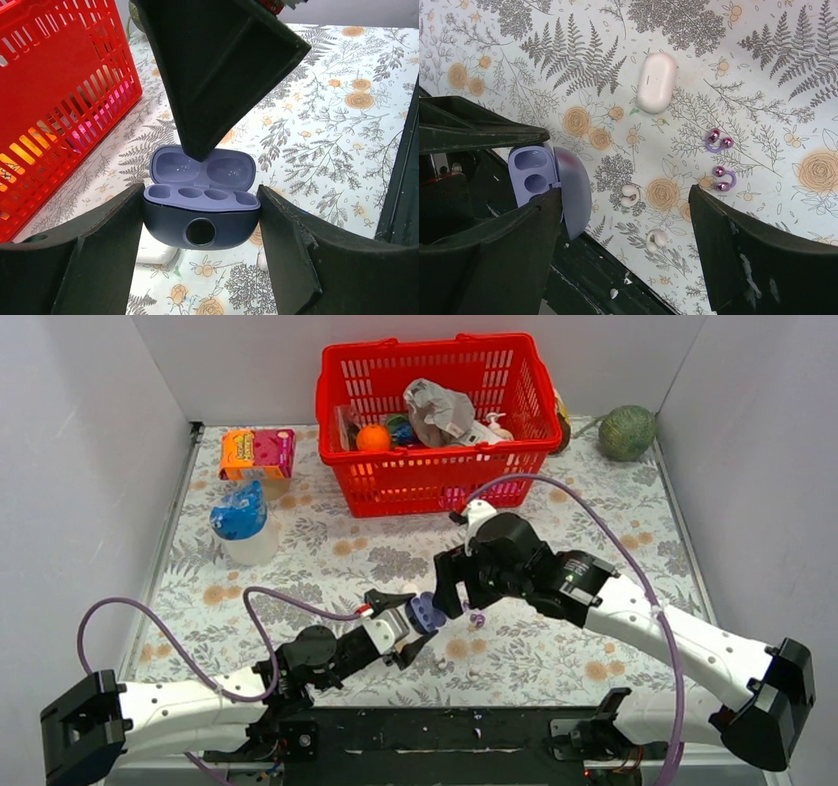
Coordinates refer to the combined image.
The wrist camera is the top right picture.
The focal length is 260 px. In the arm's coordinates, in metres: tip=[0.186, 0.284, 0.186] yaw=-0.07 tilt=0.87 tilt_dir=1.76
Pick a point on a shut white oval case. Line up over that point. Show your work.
Shut white oval case: pixel (655, 82)
Spot straight below the gripper: (668, 170)
Offset right in the image: about -0.012 m
Offset up in the image: about 0.100 m
Image right, in the arm's axes = (cos(yaw), sin(yaw)) = (cos(-0.07), sin(-0.07)) = (0.998, -0.070)
Image up, in the arm's axes = (-sin(yaw), cos(yaw)) = (0.070, 0.998)
Move = offset right * image right + offset up * image up = -0.012 * (0.998, -0.070) + 0.100 * (0.070, 0.998) = (-0.005, 0.101) m
Target = tip + move = (0.186, 0.284) + (-0.005, 0.101) = (0.181, 0.385) m
Length of the move = sqrt((-0.005)^2 + 0.101^2) = 0.101 m
Lined up to begin with (within 0.02 m)? 0.101 >= 0.02, so no
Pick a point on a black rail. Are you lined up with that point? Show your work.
Black rail: pixel (589, 276)
Spot straight below the gripper: (668, 170)
Offset right in the image: about -0.110 m
Offset up in the image: about -0.151 m
Image right, in the arm's axes = (cos(yaw), sin(yaw)) = (cos(-0.07), sin(-0.07)) = (0.998, -0.070)
Image up, in the arm's axes = (-sin(yaw), cos(yaw)) = (0.070, 0.998)
Move = offset right * image right + offset up * image up = -0.110 * (0.998, -0.070) + (-0.151) * (0.070, 0.998) = (-0.120, -0.143) m
Target = tip + move = (0.186, 0.284) + (-0.120, -0.143) = (0.066, 0.141) m
Length of the move = sqrt((-0.120)^2 + (-0.143)^2) = 0.187 m
Lined up (within 0.02 m)? 0.187 >= 0.02, so no
